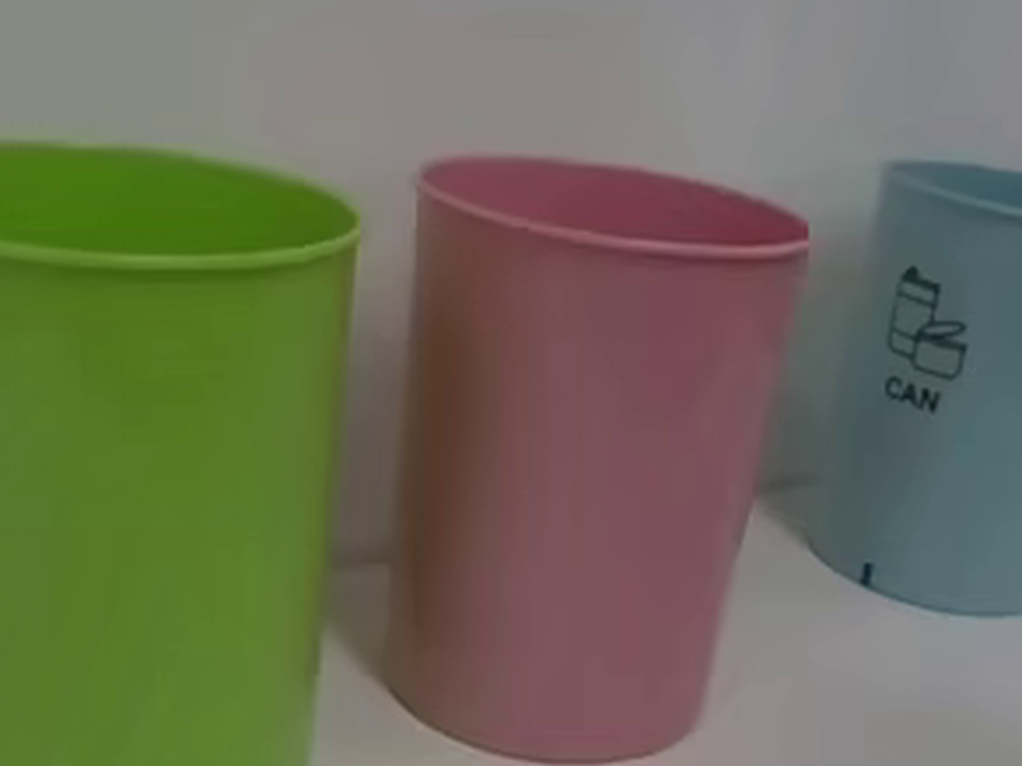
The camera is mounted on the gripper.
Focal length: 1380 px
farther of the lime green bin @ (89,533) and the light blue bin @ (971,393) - the light blue bin
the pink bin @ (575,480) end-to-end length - 10.1 inches
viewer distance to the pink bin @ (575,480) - 19.0 inches
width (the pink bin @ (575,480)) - 5.4 inches
